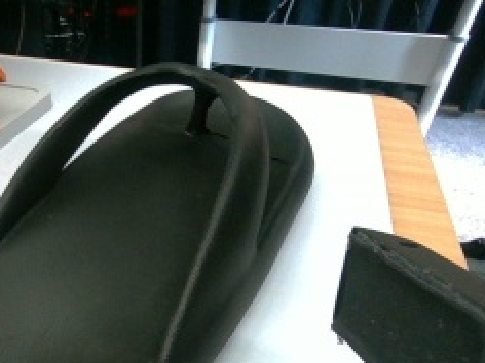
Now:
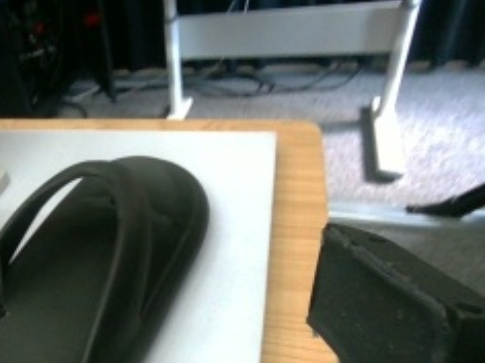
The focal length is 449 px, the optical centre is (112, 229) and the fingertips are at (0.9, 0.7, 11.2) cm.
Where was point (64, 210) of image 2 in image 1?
[131, 127]
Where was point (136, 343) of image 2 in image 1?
[250, 275]
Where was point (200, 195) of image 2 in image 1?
[304, 139]
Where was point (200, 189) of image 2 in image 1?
[303, 133]
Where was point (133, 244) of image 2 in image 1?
[251, 166]
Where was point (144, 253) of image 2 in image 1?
[262, 179]
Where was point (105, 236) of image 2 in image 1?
[186, 162]
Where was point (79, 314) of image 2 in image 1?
[159, 238]
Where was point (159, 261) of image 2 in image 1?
[272, 192]
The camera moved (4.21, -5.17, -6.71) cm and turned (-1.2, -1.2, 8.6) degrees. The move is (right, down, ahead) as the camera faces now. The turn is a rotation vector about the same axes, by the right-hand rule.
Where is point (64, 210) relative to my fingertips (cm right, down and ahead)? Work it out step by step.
Same point in image 1: (131, 127)
Lens distortion: small
With the camera's turn undone = (131, 127) rotated by (1.2, 1.2, -8.6) degrees = (124, 115)
Disparity in y = 115 − 210 = -95 px
Pixels from centre = 115 − 229 = -114 px
Depth = (focal length × move down − pixels from centre × move ahead) ÷ disparity = (449 × (-5.17) − (-114) × (-6.71)) ÷ (-95) = (-2321.33 − 764.94) ÷ (-95) = -3086.27 ÷ (-95) = 32.5 cm
Right of the camera = (x − centre x) × depth ÷ focal length = (64 − 112) × 32.5 ÷ 449 = -3.5 cm
Down from the camera = (y − centre y) × depth ÷ focal length = (210 − 229) × 32.5 ÷ 449 = -1.4 cm
Offset = (right, down, depth) − fingertips = (-3.5, -1.4, 32.5) − (0.9, 0.7, 11.2) = (-4.4, -2.1, 21.3) cm
Between the fingers? no
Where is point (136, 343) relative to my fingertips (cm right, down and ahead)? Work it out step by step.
Same point in image 1: (250, 275)
Lens distortion: small
With the camera's turn undone = (250, 275) rotated by (1.2, 1.2, -8.6) degrees = (265, 244)
Disparity in x = 265 − 136 = 129 px
Pixels from centre = 265 − 112 = 153 px
Depth = (focal length × move right − pixels from centre × move ahead) ÷ disparity = (449 × 4.21 − 153 × (-6.71)) ÷ 129 = (1890.29 − (-1026.63)) ÷ 129 = 2916.92 ÷ 129 = 22.6 cm
Right of the camera = (x − centre x) × depth ÷ focal length = (136 − 112) × 22.6 ÷ 449 = 1.2 cm
Down from the camera = (y − centre y) × depth ÷ focal length = (343 − 229) × 22.6 ÷ 449 = 5.7 cm
Offset = (right, down, depth) − fingertips = (1.2, 5.7, 22.6) − (0.9, 0.7, 11.2) = (0.3, 5.0, 11.4) cm
Between the fingers? no
